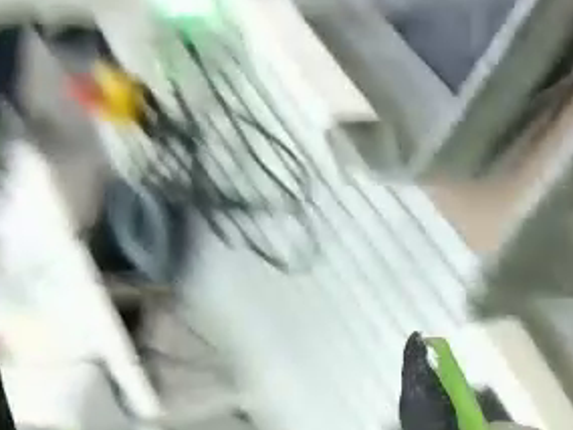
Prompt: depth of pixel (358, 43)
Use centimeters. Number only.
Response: 50.5

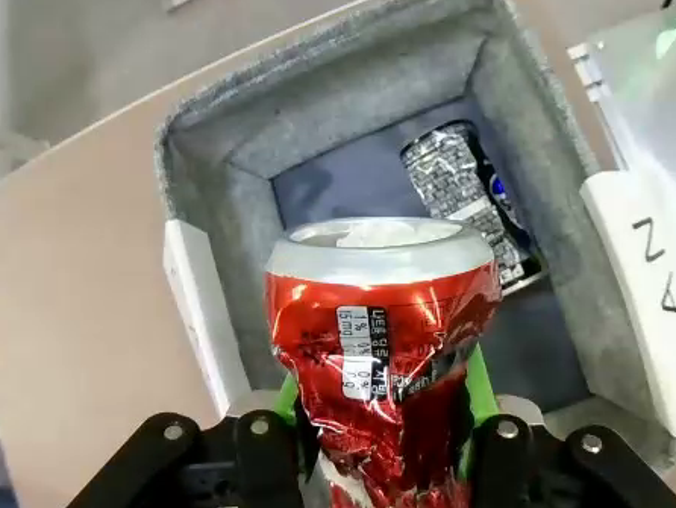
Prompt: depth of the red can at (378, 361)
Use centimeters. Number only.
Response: 10.5

